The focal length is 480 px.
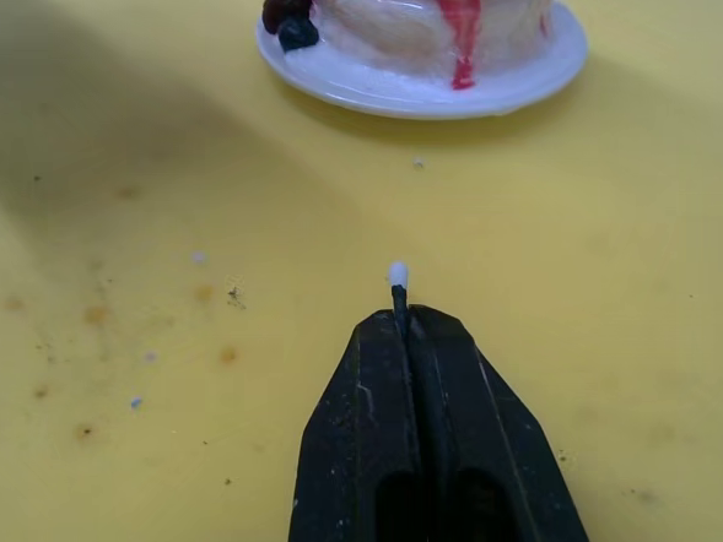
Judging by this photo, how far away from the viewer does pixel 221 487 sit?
88 millimetres

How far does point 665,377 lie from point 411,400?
67 mm

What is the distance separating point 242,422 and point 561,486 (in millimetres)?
61

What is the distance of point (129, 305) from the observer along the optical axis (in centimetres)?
11.6

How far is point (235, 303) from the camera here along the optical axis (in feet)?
0.379

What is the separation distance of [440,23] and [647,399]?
11.7cm

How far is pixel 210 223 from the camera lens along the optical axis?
0.133 m

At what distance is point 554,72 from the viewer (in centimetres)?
16.2

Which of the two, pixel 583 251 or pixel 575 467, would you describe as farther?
pixel 583 251

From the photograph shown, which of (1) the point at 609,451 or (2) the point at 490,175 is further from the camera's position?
(2) the point at 490,175

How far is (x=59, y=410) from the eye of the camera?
9.9 centimetres

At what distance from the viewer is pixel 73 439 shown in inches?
3.73

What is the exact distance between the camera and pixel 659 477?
0.292 feet

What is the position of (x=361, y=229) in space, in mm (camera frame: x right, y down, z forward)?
(0, -11, 130)

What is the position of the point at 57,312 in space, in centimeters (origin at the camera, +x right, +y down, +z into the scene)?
(-7.3, 1.0, 11.5)

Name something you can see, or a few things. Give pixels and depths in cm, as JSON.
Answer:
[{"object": "cake", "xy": [436, 17], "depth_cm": 14.4}, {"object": "match", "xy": [398, 286], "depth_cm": 11.3}]

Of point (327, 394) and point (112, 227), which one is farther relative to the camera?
point (112, 227)

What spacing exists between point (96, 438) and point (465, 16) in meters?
0.147
